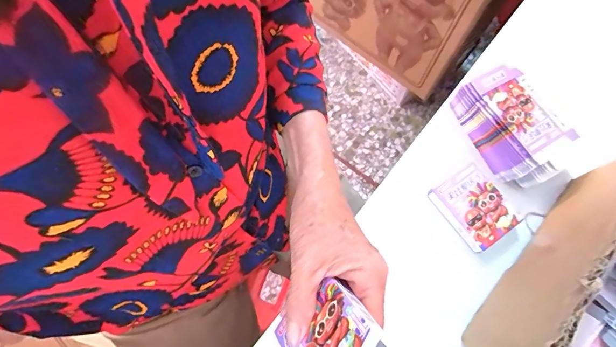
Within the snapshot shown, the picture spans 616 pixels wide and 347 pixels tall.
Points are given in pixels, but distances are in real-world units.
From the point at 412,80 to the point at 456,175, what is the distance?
0.649 metres

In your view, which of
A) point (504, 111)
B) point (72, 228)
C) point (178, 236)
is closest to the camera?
point (72, 228)

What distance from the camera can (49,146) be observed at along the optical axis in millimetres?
188

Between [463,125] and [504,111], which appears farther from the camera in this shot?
[463,125]

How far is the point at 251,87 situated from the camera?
0.873 feet

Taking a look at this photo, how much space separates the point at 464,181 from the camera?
42.0 cm

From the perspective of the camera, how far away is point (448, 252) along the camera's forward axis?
0.465 metres

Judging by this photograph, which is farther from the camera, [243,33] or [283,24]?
[283,24]

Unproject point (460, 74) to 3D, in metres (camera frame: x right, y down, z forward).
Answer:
(0.518, -0.337, 1.195)

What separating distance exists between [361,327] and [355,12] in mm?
935

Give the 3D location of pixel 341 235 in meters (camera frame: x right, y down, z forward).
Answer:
(0.024, 0.044, 0.248)

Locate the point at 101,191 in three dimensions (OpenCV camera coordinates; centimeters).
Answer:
(-12.8, 1.1, 21.8)

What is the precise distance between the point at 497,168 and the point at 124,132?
41.9cm

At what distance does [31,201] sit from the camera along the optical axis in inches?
7.54

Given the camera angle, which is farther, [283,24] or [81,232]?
[283,24]

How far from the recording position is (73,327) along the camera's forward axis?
1.091ft

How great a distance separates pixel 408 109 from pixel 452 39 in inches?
16.13

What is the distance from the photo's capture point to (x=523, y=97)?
16.82 inches

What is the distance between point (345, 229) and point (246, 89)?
0.127 m

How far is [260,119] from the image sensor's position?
0.294 metres

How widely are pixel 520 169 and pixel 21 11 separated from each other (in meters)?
0.460

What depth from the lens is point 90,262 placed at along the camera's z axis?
0.746 feet

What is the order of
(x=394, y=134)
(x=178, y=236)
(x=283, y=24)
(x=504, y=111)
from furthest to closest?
(x=394, y=134) → (x=504, y=111) → (x=283, y=24) → (x=178, y=236)
